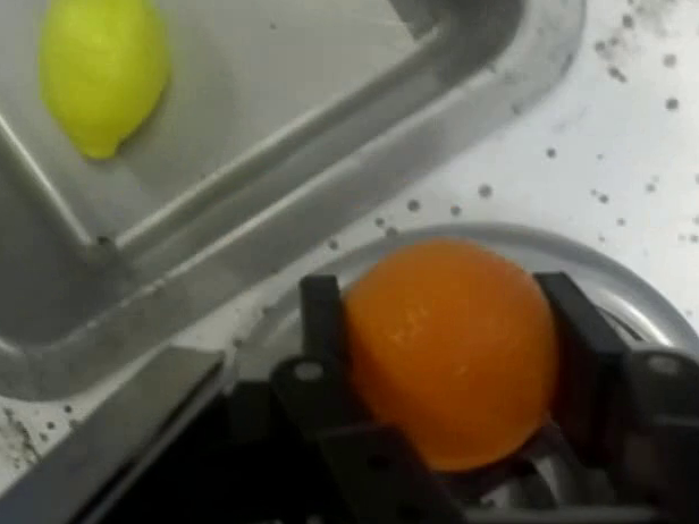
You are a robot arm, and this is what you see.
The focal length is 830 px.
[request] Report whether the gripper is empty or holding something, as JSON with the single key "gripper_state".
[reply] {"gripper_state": "holding something"}
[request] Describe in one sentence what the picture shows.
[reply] A black gripper has an orange fruit-like object between its fingers above a round metal fixture, next to a metal basin with a yellow lemon-like object in it, on a speckled white surface.
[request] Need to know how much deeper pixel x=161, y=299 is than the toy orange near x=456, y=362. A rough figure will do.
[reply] 8 cm.
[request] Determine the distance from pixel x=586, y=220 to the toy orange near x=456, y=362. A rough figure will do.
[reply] 9 cm.
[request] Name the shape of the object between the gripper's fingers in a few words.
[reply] Round, like a ball
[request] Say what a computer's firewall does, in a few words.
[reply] Filters network traffic
